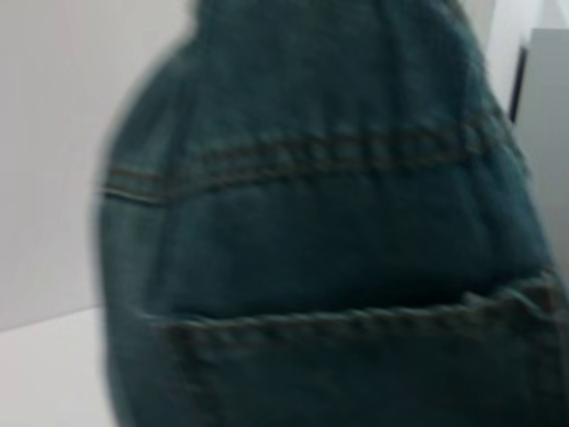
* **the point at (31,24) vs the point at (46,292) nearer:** the point at (31,24)
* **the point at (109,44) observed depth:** 46.3 centimetres
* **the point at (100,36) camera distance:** 45.4 centimetres
